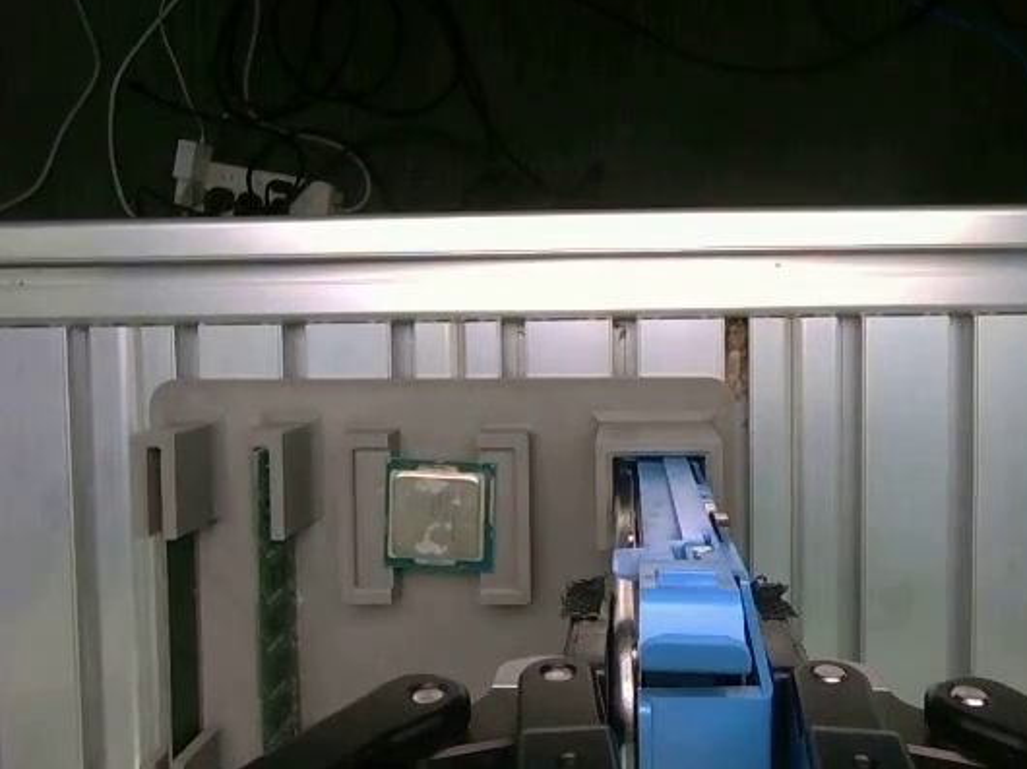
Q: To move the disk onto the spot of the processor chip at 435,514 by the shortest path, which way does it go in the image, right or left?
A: left
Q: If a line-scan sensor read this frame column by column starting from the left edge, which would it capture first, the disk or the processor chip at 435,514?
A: the processor chip
